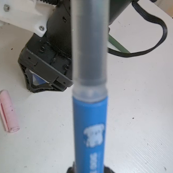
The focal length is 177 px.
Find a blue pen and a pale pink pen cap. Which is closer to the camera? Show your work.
Blue pen: pixel (90, 133), depth ≈ 5.8 cm
Pale pink pen cap: pixel (8, 114), depth ≈ 24.3 cm
Comparison: 5.8 < 24.3
Answer: blue pen
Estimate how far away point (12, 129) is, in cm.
23.7
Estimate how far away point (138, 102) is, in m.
0.345
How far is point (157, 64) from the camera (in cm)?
42.5
